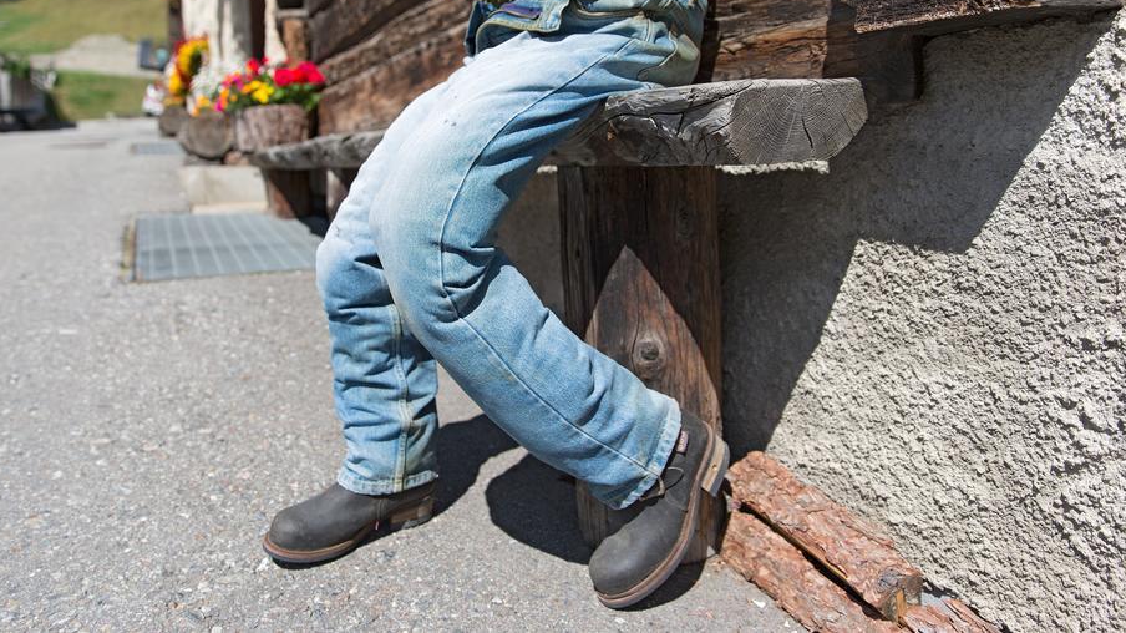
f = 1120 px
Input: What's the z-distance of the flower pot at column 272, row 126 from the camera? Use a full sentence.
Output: In camera coordinates, the flower pot at column 272, row 126 has a depth of 4.11 m.
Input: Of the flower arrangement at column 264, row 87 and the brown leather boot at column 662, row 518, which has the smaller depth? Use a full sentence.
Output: Looking at the flower arrangement at column 264, row 87 and the brown leather boot at column 662, row 518, the camera sits closer to the brown leather boot.
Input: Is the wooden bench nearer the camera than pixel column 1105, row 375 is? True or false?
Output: false
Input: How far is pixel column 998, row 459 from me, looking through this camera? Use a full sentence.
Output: From the viewpoint of this photo, pixel column 998, row 459 is 1.23 m away.
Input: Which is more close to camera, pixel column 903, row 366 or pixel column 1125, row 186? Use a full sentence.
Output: Of pixel column 903, row 366 and pixel column 1125, row 186, the one in front from the camera's view is pixel column 1125, row 186.
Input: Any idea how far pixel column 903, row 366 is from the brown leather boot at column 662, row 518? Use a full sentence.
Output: The brown leather boot at column 662, row 518 lies at a distance from pixel column 903, row 366 of about 0.34 m.
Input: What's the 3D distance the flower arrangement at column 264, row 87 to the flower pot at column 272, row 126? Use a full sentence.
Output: The vector from the flower arrangement at column 264, row 87 to the flower pot at column 272, row 126 has a length of 0.21 m.
